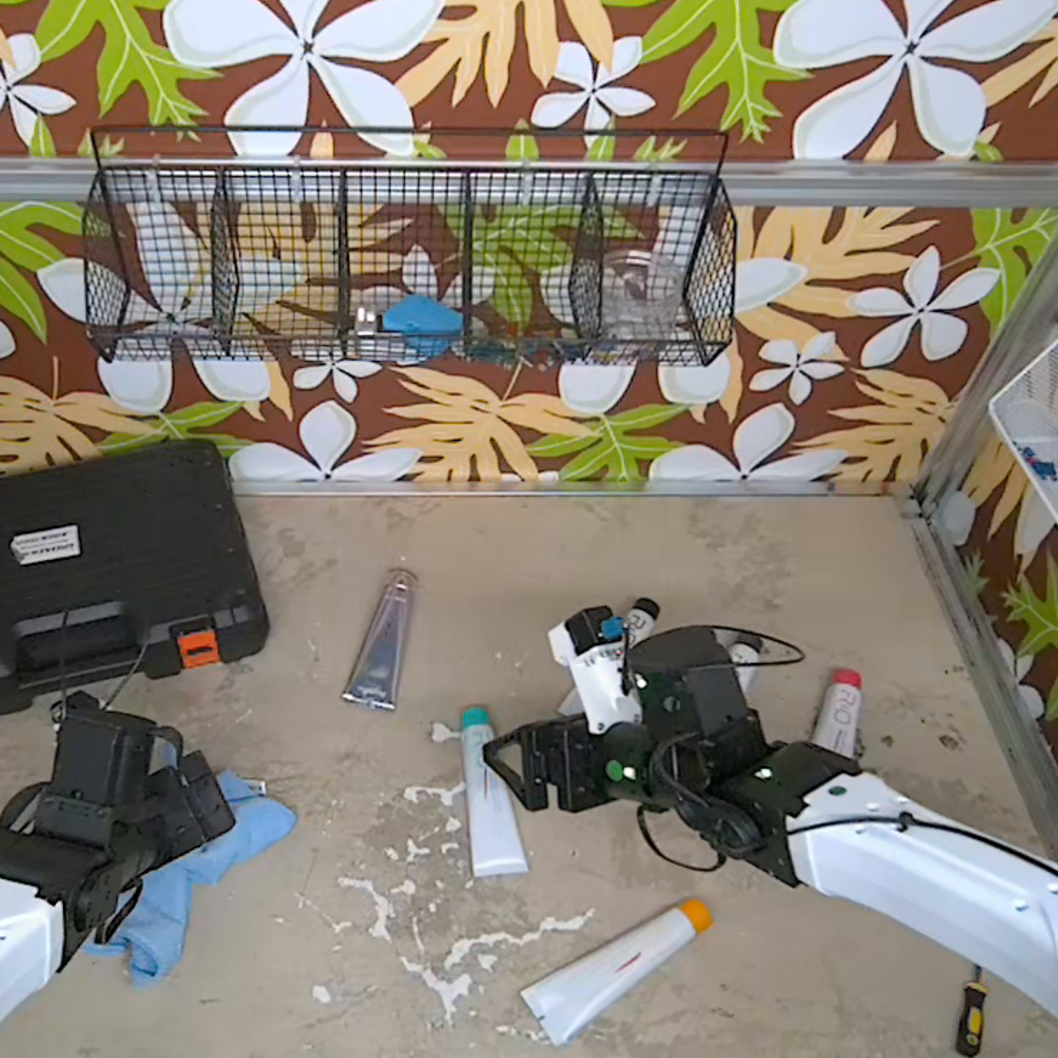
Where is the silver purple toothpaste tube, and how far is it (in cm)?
(372, 683), 105.7 cm
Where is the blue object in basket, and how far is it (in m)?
(430, 324), 0.960 m
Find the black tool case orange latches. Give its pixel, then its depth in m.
(36, 579), 1.044 m
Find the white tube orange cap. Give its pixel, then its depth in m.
(564, 995), 0.857 m
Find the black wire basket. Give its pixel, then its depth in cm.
(314, 244), 100.4 cm
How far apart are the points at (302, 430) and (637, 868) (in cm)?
60.9
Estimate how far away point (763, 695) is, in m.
1.052
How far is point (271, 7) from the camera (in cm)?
85.0
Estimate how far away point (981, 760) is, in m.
1.018
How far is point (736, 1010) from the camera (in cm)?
86.4
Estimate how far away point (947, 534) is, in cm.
124.8
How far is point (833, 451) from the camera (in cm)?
124.9
